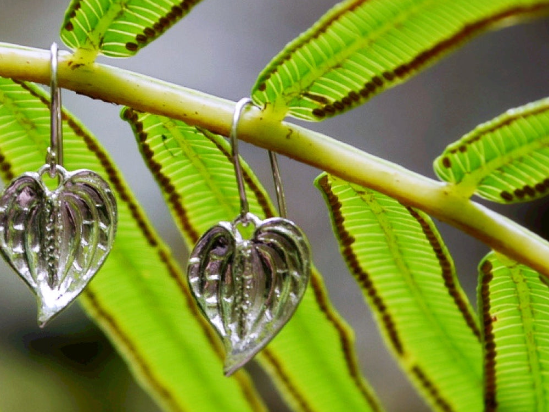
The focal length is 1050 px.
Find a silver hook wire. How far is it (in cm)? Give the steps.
Pixel: (55, 115)
Edges: (55, 42), (55, 176)
Size in pixels = 176 - 42 = 134 px
Real size: about 1.3 cm
Depth = focal length * real size / size in pixels = 1050 * 1.3 / 134 = 10.2 cm
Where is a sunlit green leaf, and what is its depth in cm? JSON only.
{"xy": [304, 334], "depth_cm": 12.4}
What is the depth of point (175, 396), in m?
0.128
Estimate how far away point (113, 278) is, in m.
0.121
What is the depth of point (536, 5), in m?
0.098
